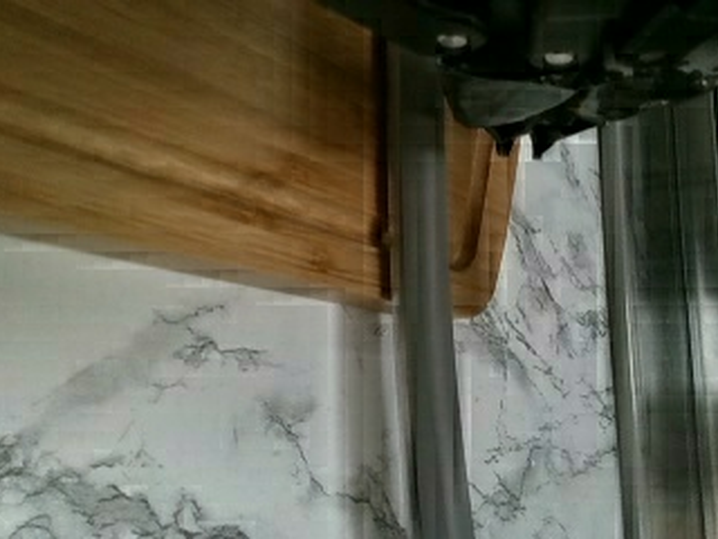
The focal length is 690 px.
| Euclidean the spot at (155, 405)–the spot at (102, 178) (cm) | 5.7 |
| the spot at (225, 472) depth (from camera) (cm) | 18.1 |
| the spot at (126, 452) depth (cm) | 16.5 |
